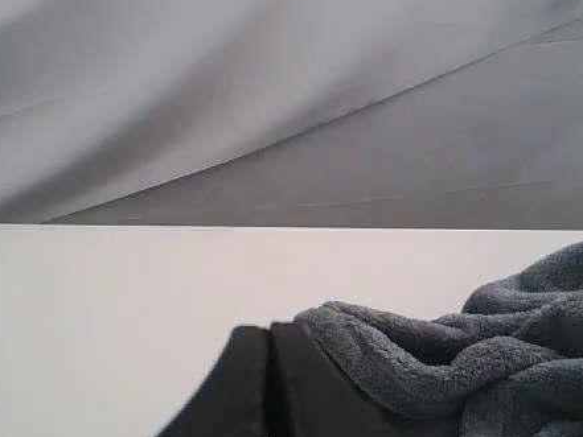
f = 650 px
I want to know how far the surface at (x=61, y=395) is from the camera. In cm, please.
44.0 cm

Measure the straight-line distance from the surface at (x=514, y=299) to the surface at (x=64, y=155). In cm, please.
80.8 cm

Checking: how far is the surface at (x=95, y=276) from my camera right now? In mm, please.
594 mm

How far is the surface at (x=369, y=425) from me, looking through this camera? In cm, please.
8.0 cm

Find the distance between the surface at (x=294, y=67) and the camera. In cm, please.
102.6 cm

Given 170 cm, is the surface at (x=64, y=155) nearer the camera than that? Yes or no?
yes

